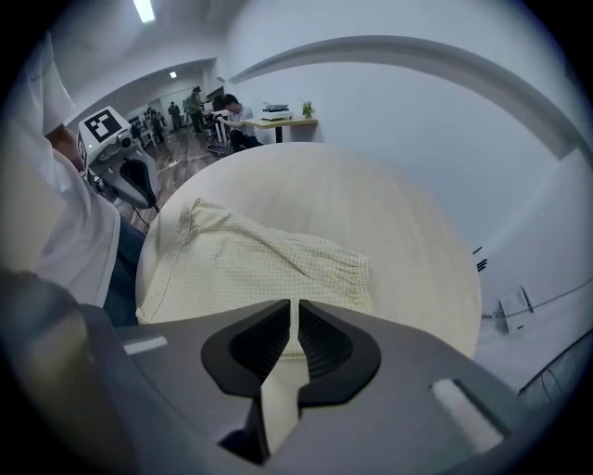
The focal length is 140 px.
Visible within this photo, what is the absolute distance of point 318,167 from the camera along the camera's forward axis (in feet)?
1.475

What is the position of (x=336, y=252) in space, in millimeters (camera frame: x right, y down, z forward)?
(65, 33, 226)

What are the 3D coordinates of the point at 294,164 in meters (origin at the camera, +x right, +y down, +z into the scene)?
(-0.011, -0.235, 0.456)

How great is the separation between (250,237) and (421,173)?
1.092 m

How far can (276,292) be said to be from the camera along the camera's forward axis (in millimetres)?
186

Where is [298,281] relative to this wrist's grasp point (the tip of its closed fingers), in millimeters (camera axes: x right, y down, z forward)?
(9, 17, 89)

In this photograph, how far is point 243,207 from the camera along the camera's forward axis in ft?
0.981

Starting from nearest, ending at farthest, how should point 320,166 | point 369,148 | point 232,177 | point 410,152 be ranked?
point 232,177 < point 320,166 < point 410,152 < point 369,148

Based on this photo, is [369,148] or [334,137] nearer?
[369,148]

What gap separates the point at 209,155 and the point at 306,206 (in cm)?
287.4

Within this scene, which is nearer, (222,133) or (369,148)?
(369,148)

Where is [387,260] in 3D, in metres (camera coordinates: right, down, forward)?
(0.167, 0.050, 0.233)

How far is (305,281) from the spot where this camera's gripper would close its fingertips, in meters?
0.093

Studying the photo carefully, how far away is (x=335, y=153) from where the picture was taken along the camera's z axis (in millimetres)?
553

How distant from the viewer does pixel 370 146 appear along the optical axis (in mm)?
920

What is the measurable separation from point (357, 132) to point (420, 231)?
3.465ft

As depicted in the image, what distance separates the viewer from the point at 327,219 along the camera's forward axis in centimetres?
29.0

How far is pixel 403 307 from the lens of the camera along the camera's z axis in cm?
17.7

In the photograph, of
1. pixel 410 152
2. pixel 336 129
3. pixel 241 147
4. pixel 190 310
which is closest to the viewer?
pixel 190 310

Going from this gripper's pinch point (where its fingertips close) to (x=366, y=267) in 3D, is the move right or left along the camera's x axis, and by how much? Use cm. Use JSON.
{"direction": "right", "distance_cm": 12.0}

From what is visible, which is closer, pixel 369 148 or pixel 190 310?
pixel 190 310

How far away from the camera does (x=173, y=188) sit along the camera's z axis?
151.6 centimetres

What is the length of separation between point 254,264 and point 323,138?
4.843 feet

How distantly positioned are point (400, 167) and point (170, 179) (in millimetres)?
2843

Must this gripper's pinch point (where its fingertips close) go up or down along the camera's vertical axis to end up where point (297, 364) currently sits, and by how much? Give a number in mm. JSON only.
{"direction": "down", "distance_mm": 107}

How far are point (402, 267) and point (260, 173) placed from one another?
434mm

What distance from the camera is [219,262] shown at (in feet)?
0.698
